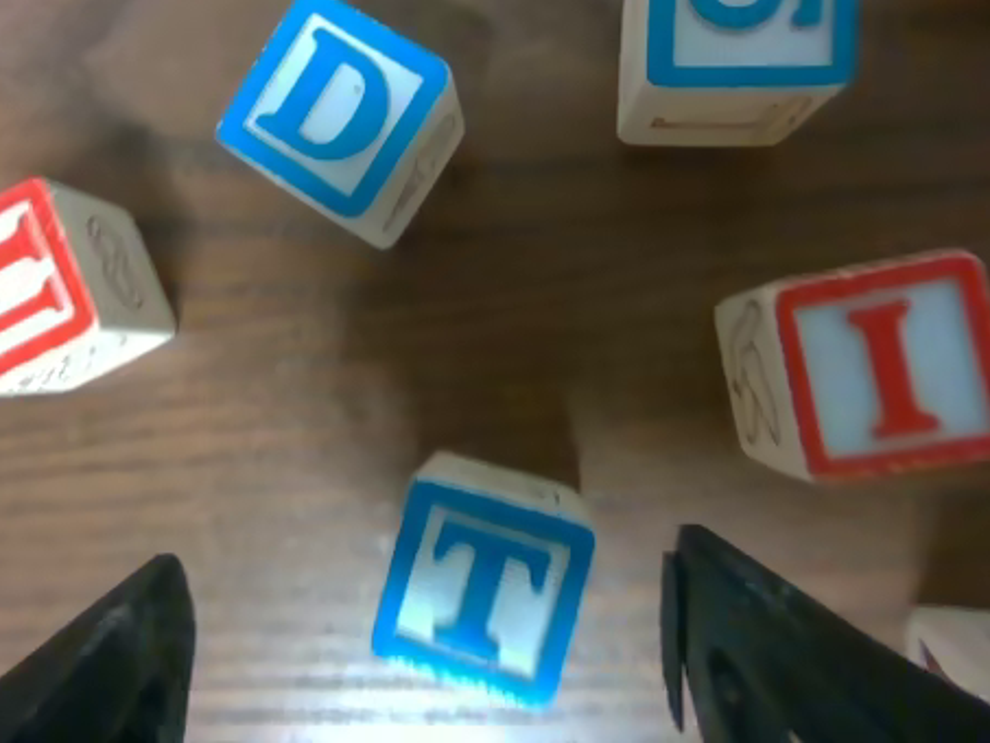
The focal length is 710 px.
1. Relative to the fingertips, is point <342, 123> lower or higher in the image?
Higher.
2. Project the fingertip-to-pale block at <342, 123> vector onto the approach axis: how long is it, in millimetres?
Around 49 millimeters.
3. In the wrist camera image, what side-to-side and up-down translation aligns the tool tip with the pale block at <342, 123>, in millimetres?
12 millimeters to the left, 56 millimeters up.
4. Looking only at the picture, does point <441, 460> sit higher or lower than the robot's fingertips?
Higher.
